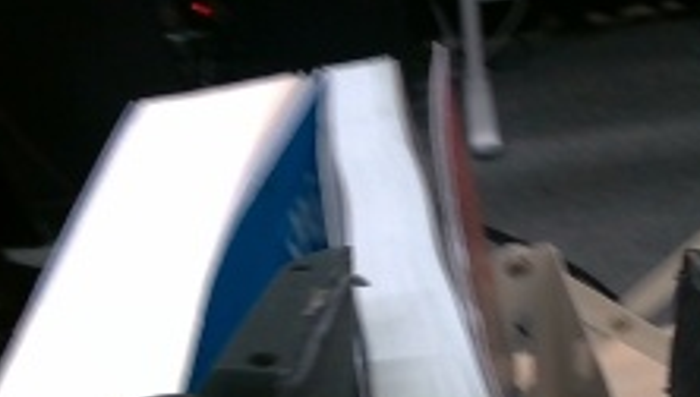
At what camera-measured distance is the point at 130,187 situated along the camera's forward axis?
0.163 m

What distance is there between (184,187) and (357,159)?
0.128ft

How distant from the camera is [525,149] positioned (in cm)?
165.4

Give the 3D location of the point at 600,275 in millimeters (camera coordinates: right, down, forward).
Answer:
(480, 146, 1253)

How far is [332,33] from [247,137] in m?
1.746

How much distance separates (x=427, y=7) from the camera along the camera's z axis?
6.304 feet

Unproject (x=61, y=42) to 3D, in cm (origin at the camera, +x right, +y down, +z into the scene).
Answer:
(-53.5, -29.0, 142.5)

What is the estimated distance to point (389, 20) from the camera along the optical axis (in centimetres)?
178.8

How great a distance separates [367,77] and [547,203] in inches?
52.77

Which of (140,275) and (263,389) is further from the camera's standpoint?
(140,275)

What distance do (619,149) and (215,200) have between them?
1.576m

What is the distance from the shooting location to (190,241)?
14.1cm

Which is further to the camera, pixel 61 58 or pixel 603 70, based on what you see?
pixel 603 70

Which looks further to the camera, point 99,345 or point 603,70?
point 603,70

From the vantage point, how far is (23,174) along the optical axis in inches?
56.87

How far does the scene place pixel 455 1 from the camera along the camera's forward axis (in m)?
1.879

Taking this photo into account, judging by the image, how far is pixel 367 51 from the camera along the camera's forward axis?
1.866 meters

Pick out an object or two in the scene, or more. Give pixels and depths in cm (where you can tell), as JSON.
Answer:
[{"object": "red-covered book", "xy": [411, 363]}, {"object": "blue-covered book", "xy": [159, 304], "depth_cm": 12.7}]
